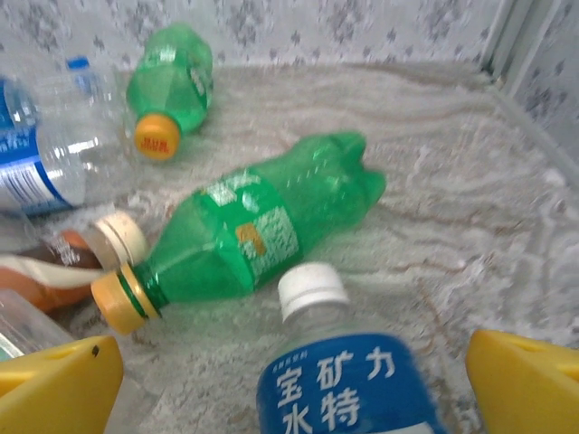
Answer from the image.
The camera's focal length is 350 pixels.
Were the wrist camera rolled upside down about its lens axis, would the brown cream-capped bottle at (54, 266) show up to the right or left of the blue label at (339, 384)?
A. left
B. right
B
Viewed in portrait after a clockwise quarter-turn, does the brown cream-capped bottle at (54, 266) lie toward the bottom or top?
A. bottom
B. top
B
If a flash went off at the camera, which object would its light reach last, the green yellow-capped bottle at (263, 231) or the blue label at (339, 384)?
A. the blue label
B. the green yellow-capped bottle
B
If fog creeps into the image from the top edge, which of the blue label at (339, 384) or the brown cream-capped bottle at (54, 266) is swallowed first?
A. the blue label
B. the brown cream-capped bottle
B
If a portrait-mode effect kept the foreground crisp and blurred the background, which of the blue label at (339, 384) or the brown cream-capped bottle at (54, 266) would end up blurrier?
A. the brown cream-capped bottle
B. the blue label
A
